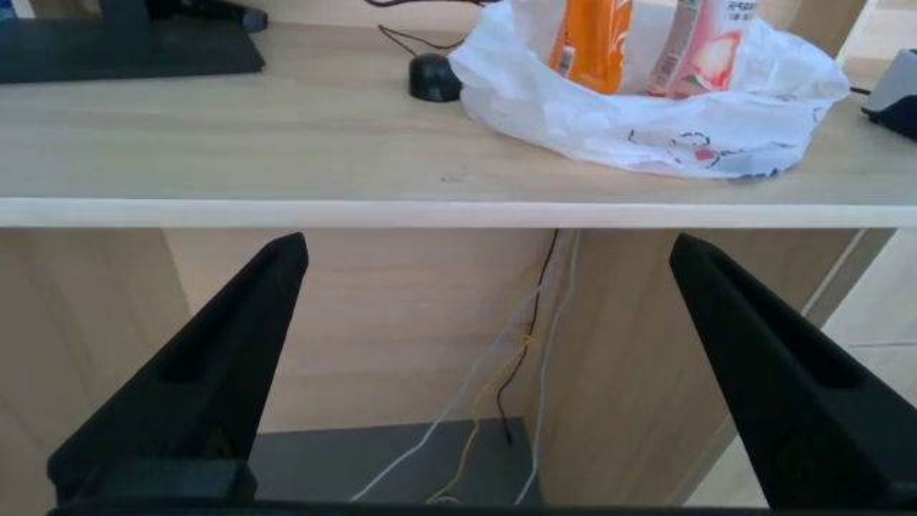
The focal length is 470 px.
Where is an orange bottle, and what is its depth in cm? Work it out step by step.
Location: (588, 56)
Opposite edges: (558, 38), (623, 48)
Apparent size = sqrt((623 - 558)^2 + (48 - 38)^2) = 66 px
Real size: about 5.8 cm
Distance = focal length * real size / apparent size = 470 * 5.8 / 66 = 41.3 cm
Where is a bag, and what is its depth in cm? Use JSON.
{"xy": [727, 135], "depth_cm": 33.0}
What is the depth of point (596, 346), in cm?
80.3
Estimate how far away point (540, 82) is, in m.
0.288
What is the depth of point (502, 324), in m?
1.021
